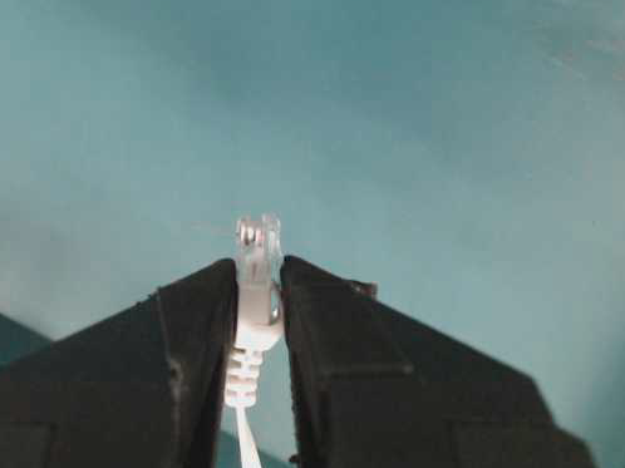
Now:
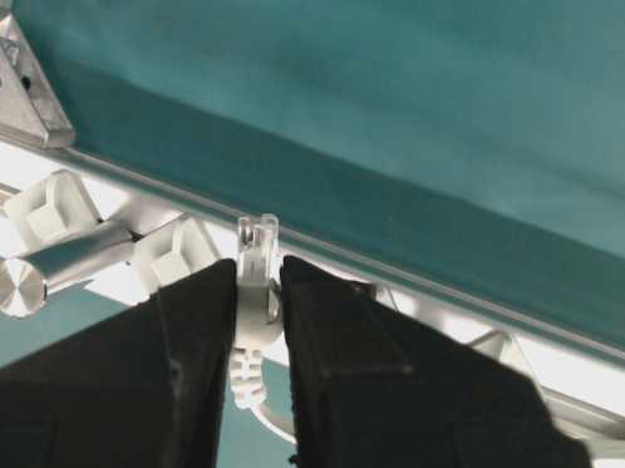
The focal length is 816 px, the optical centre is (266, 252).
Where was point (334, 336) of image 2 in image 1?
on the gripper
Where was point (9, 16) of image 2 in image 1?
out of view
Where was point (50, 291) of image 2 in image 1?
out of view
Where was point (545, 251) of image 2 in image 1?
hidden
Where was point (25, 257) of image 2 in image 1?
out of view
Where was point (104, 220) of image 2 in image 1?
out of view
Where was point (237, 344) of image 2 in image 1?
moved
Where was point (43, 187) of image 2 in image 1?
out of view
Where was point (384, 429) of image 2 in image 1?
on the gripper
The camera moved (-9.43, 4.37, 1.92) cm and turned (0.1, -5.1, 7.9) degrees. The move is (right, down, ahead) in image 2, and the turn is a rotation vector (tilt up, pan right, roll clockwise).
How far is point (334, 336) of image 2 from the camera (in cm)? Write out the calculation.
Same point in image 1: it moves with the camera, so can't triangulate
Depth by eye ≈ 10.1 cm
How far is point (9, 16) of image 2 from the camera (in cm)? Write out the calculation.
Same point in image 1: out of view, so can't triangulate
Depth by eye ≈ 22.2 cm
